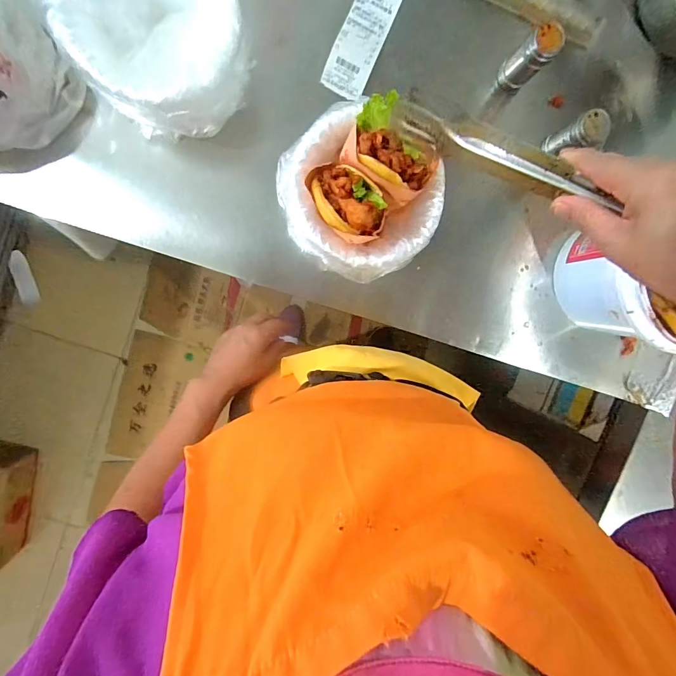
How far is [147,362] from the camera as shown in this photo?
1.294 metres

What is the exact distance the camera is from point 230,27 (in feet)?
1.287

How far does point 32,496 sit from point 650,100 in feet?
6.030

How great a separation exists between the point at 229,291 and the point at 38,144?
2.677 ft

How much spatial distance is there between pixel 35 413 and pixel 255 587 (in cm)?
148.0

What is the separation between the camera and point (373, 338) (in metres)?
1.338

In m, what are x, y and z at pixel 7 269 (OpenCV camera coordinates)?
(-1.016, -0.210, 1.171)

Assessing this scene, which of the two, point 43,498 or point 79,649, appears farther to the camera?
point 43,498

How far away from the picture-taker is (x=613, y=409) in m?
0.674

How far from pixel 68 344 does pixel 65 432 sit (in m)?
0.304

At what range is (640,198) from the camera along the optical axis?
24.2 centimetres

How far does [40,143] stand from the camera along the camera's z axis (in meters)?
0.453

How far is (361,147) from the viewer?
15.41 inches

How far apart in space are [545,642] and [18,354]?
1552 mm

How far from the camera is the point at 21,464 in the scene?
1232 millimetres

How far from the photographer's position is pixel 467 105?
1.912 feet

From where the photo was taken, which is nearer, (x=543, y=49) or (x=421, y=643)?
(x=421, y=643)

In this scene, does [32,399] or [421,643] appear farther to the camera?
[32,399]

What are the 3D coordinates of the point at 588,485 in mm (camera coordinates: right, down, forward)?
(450, 265, 683)

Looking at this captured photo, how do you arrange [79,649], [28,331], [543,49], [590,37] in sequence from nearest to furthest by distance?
[79,649], [543,49], [590,37], [28,331]

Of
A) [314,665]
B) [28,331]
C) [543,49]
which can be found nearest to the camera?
[314,665]

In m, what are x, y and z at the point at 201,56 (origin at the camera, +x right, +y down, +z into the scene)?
(-0.139, -0.287, 0.388)

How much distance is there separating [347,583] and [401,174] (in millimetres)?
372
